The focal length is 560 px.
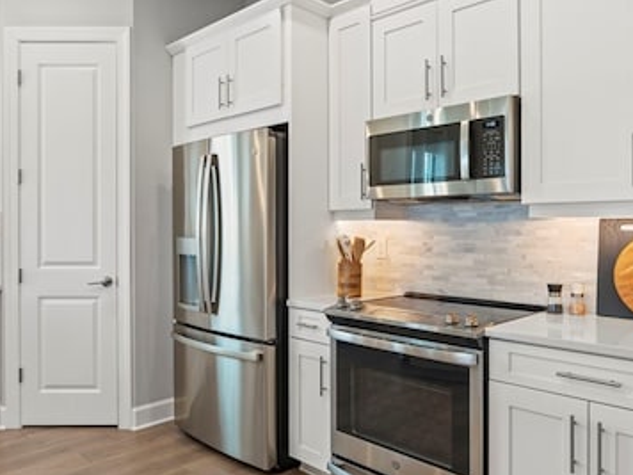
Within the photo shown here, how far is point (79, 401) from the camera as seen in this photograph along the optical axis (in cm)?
362

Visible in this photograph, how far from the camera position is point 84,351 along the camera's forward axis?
11.9ft

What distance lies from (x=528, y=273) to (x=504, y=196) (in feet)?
1.47

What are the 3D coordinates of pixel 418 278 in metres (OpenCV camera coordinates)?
(0.56, 0.23, 3.06)

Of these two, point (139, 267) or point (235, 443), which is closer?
point (235, 443)

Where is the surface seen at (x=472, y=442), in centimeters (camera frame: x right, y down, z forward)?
(59, 78, 211)

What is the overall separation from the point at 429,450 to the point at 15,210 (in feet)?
9.75

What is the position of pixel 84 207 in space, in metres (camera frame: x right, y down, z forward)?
(-1.54, -0.20, 3.68)

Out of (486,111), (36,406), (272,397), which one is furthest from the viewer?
(36,406)

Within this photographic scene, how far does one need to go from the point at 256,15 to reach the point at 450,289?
1.87 m

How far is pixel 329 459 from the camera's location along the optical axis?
273 cm

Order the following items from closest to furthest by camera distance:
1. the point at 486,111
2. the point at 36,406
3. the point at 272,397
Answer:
the point at 486,111, the point at 272,397, the point at 36,406

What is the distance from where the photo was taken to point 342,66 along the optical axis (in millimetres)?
3096

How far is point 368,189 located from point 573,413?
4.60 feet

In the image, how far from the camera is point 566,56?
7.17 feet

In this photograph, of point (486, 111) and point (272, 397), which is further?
point (272, 397)

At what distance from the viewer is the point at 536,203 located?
2.28 metres

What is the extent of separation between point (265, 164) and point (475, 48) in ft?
3.83

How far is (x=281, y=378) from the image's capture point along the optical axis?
2.99 metres

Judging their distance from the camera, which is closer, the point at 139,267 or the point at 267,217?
the point at 267,217

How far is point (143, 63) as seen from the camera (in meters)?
3.78

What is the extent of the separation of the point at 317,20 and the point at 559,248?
69.8 inches

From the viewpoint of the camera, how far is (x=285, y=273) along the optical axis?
303 centimetres
